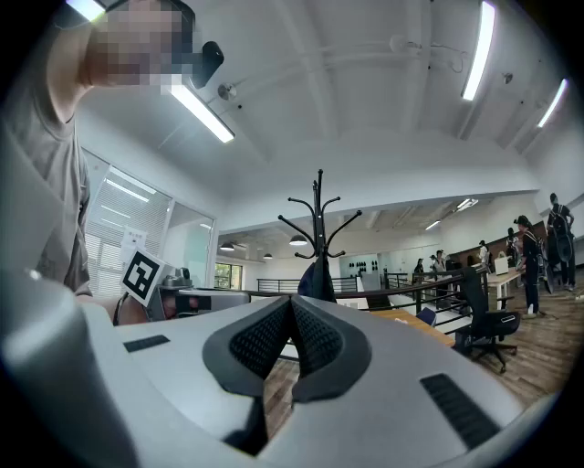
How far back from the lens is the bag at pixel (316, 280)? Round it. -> 0.5 meters
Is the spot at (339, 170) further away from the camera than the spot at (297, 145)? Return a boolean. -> false
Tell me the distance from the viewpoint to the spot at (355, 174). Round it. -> 2.0 meters
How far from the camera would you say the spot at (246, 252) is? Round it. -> 5.6 meters
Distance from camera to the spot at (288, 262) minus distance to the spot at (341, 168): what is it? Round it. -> 3.9 meters
